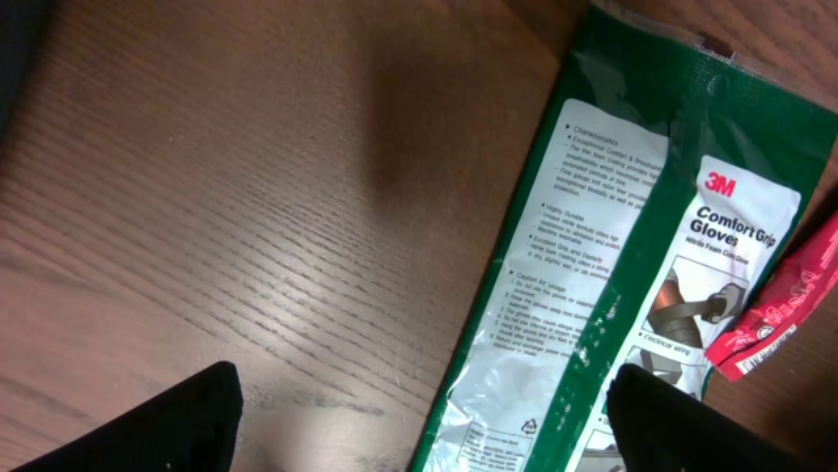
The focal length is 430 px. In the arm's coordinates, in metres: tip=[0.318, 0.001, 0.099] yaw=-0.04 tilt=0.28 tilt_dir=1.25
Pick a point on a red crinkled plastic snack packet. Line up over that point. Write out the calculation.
Red crinkled plastic snack packet: pixel (801, 283)
Where the gripper would land: (401, 264)
Error right in the picture: about 0.189 m
Error up in the picture: about -0.006 m
Picture right, in the arm's axes = (cos(yaw), sin(yaw)) = (cos(-0.04), sin(-0.04)) = (0.999, -0.040)
Picture up, in the arm's axes = (-sin(yaw), cos(yaw)) = (0.040, 0.999)
Move = error right * picture right + error up * picture up = 0.189 * (0.999, -0.040) + (-0.006) * (0.040, 0.999) = (0.189, -0.014) m
Target = tip + move = (0.318, 0.001) + (0.189, -0.014) = (0.507, -0.013) m
Length of the move = sqrt(0.189^2 + (-0.014)^2) = 0.190 m
Lined up already (within 0.02 m)? 0.190 >= 0.02, so no
